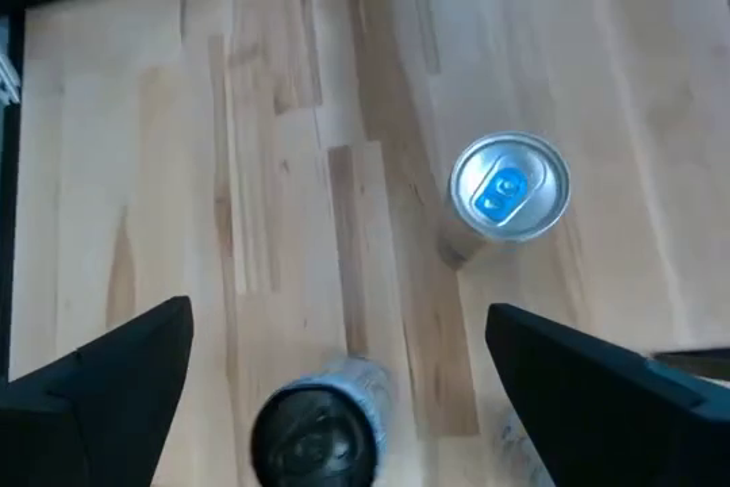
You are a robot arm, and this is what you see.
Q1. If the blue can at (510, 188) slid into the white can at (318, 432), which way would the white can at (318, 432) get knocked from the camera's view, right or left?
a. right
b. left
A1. b.

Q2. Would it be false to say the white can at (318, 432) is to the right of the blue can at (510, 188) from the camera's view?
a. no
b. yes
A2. b.

